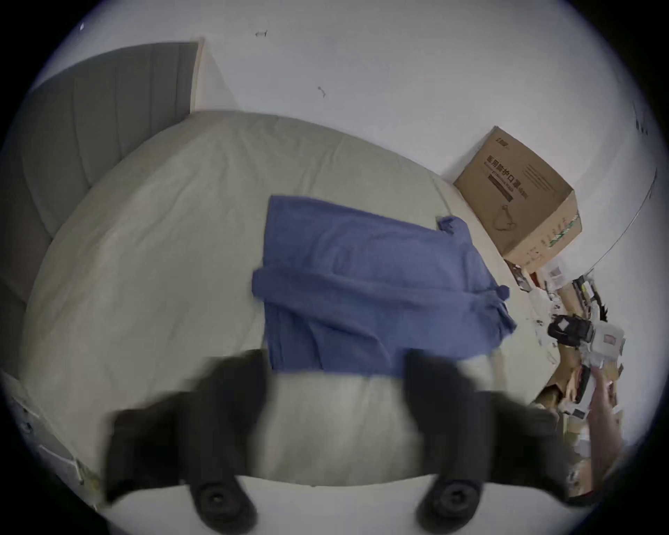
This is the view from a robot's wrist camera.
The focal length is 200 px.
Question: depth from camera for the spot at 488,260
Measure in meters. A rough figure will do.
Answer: It's 0.59 m away.

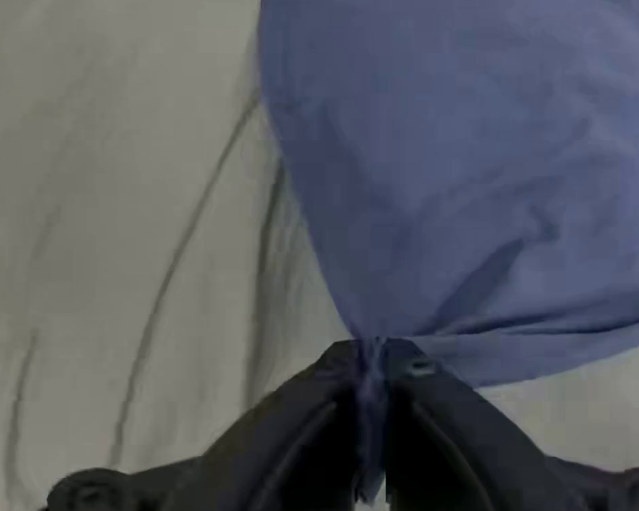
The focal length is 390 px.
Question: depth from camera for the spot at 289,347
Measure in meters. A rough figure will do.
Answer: It's 0.18 m away.

